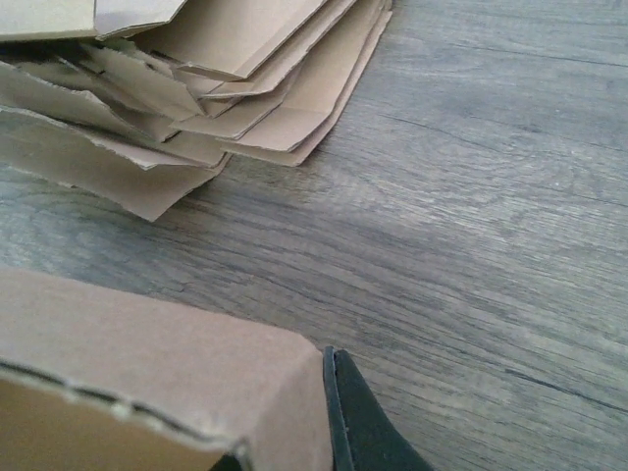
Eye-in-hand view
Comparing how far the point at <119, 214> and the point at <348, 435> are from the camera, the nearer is the point at <348, 435>.
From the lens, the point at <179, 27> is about 32 centimetres away.
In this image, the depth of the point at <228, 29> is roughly 31 centimetres.
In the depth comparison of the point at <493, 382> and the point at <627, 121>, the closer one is the point at <493, 382>.
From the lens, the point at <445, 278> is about 21 centimetres away.
